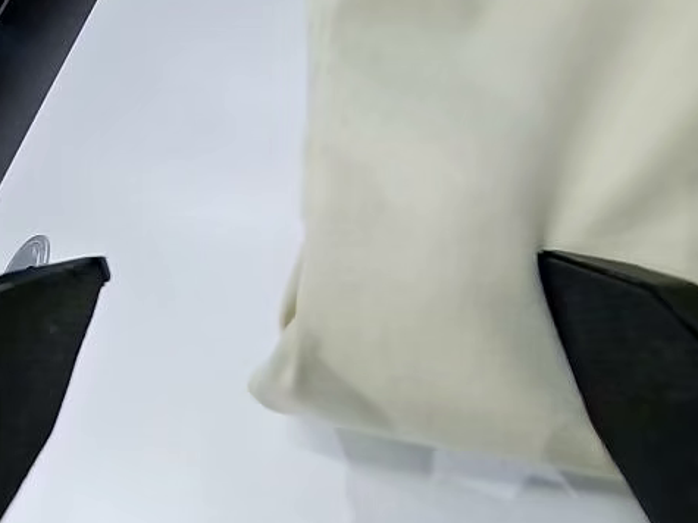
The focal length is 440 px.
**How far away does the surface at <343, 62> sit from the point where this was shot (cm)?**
12 centimeters.

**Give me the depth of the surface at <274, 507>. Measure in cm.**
About 14 centimeters from the camera.

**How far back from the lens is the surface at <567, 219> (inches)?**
The depth is 4 inches.

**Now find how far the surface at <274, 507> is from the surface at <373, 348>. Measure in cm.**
Around 8 centimeters.

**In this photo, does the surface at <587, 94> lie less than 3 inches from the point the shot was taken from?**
no

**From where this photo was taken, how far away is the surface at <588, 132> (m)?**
I'd say 0.09 meters.

